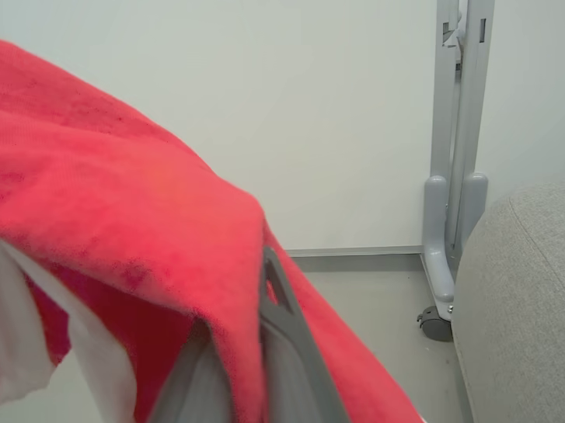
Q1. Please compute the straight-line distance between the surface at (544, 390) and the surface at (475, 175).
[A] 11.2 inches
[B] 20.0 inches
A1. [B]

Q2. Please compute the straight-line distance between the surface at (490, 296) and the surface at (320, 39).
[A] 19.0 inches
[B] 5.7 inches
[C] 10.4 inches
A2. [A]

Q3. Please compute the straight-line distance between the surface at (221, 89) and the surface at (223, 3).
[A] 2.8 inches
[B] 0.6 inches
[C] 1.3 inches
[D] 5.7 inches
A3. [D]

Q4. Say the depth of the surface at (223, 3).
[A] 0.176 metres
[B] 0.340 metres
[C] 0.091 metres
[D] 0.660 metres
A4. [D]

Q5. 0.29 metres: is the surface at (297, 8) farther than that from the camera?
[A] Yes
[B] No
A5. [A]

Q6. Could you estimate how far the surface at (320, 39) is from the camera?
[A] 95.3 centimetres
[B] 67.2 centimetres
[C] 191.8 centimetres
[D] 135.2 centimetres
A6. [B]

